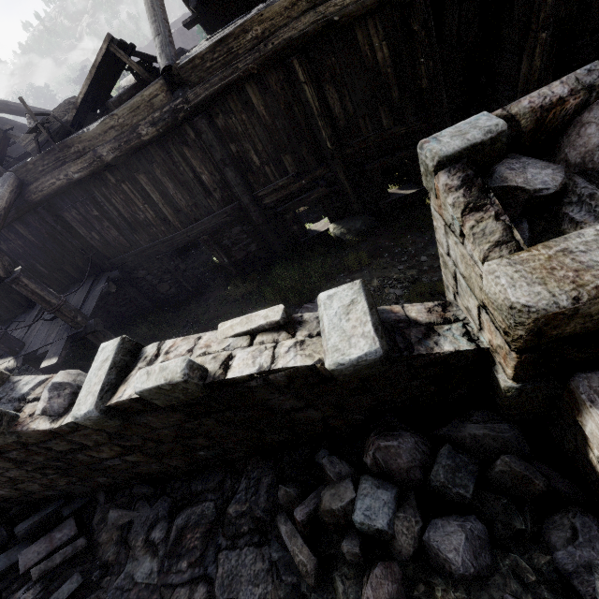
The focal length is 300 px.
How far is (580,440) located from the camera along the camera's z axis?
2285 millimetres

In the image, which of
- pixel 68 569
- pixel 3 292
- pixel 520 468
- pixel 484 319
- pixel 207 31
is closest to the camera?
pixel 484 319

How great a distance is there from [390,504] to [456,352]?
1559 millimetres

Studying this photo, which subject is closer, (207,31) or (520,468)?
(520,468)

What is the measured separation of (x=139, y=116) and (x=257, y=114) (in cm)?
255

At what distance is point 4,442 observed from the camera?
126 inches

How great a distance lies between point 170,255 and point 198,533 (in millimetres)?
7145

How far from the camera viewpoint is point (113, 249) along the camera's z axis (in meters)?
8.60

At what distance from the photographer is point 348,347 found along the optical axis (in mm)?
2348

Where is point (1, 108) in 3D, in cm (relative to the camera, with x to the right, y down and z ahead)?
(-1073, -689, 1078)

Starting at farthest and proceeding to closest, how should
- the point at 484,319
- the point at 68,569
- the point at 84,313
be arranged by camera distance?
the point at 84,313
the point at 68,569
the point at 484,319

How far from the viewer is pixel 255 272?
30.8 feet

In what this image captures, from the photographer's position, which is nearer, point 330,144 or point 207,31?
point 330,144

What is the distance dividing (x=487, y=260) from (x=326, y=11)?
6.30 metres

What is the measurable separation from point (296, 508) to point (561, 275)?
128 inches

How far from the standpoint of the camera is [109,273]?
8914 mm

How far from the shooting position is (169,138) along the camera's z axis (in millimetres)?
6855

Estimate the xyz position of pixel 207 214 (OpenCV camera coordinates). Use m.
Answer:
(-2.50, -2.29, 8.11)

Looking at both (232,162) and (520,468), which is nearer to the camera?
(520,468)

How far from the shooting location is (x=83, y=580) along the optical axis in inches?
157

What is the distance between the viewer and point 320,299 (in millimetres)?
2828

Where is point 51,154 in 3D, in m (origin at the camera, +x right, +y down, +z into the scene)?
(-5.72, -3.33, 6.89)

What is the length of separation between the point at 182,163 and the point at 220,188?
1021 mm
